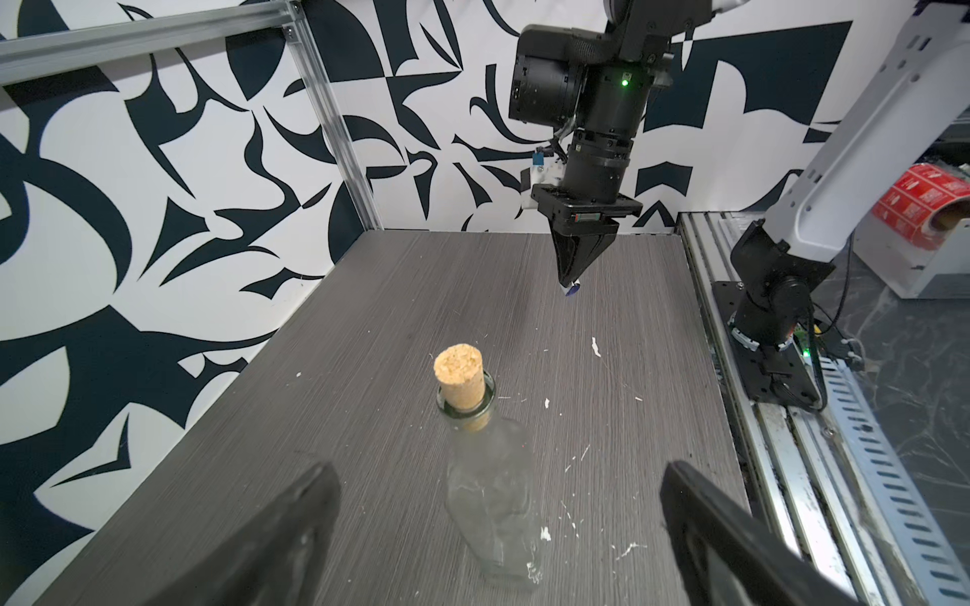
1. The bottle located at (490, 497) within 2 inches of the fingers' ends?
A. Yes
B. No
B.
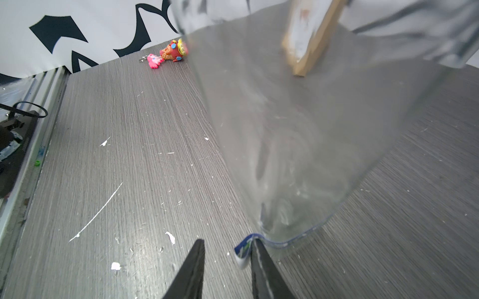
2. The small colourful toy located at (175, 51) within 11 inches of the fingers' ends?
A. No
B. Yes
A.
